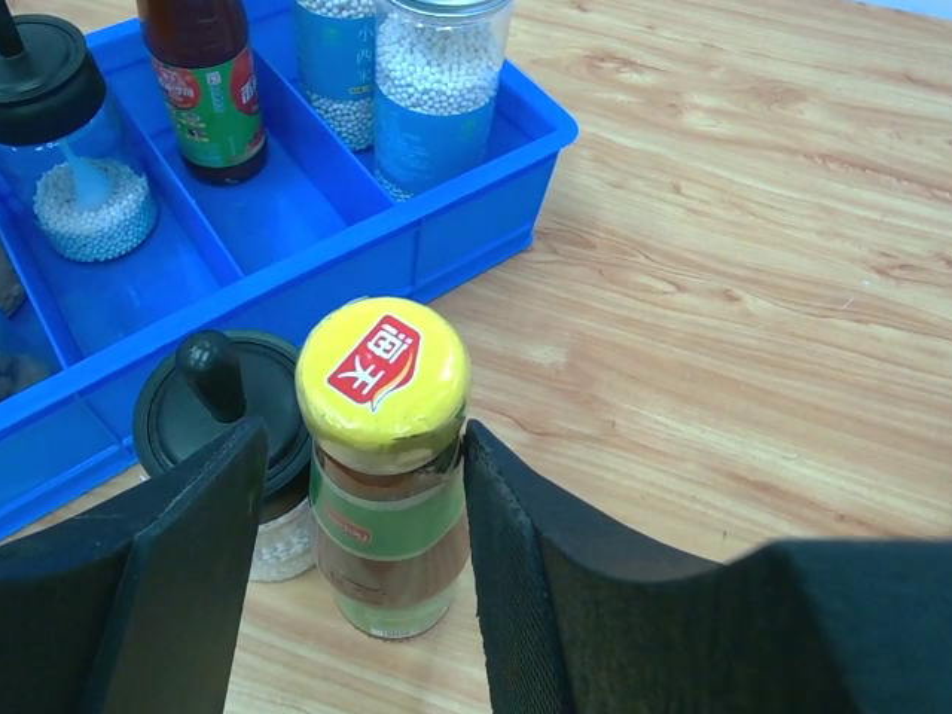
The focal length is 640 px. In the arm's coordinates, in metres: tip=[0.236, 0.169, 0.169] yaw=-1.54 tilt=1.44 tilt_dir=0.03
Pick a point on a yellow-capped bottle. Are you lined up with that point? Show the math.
Yellow-capped bottle: at (383, 363)
Spot straight below the gripper: (358, 436)
Gap right in the image ≈ 0.006 m
Gap up in the image ≈ -0.002 m
Image right, in the arm's axes = (cos(yaw), sin(yaw)) = (cos(-1.54), sin(-1.54)) = (0.031, -1.000)
Image up, in the arm's axes = (-sin(yaw), cos(yaw)) = (1.000, 0.031)
Move = gap right × image right + gap up × image up = 0.006 × (0.031, -1.000) + (-0.002) × (1.000, 0.031) = (-0.002, -0.006) m
Goal = tip + move = (0.236, 0.169) + (-0.002, -0.006) = (0.234, 0.163) m
Length of the move = √((-0.002)² + (-0.006)²) = 0.006 m
Lined up (within 0.02 m)? 0.006 < 0.02, so yes
